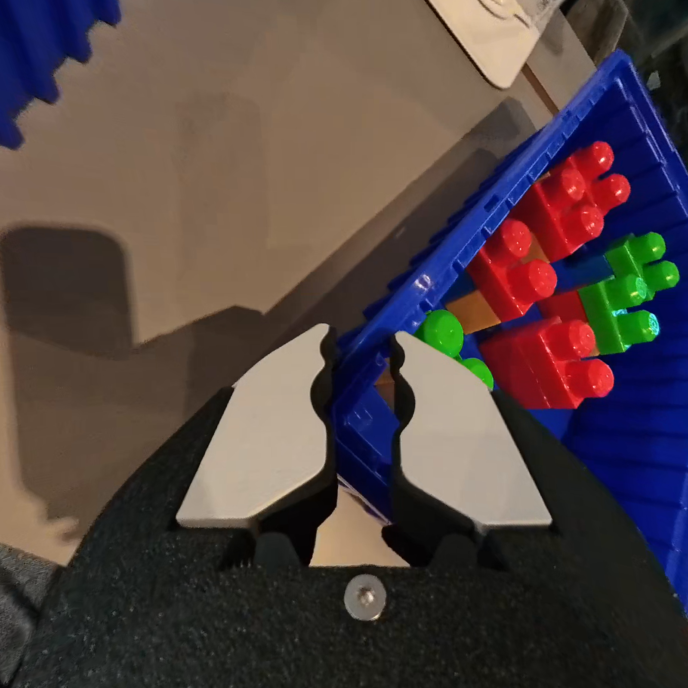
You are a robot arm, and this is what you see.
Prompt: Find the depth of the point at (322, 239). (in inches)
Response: 9.8

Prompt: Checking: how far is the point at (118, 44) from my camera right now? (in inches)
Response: 8.4

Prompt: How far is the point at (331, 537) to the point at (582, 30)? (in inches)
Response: 130.9

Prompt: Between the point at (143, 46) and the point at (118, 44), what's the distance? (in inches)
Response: 0.5

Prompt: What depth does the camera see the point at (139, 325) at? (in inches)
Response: 7.5

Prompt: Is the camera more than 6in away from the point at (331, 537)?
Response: yes

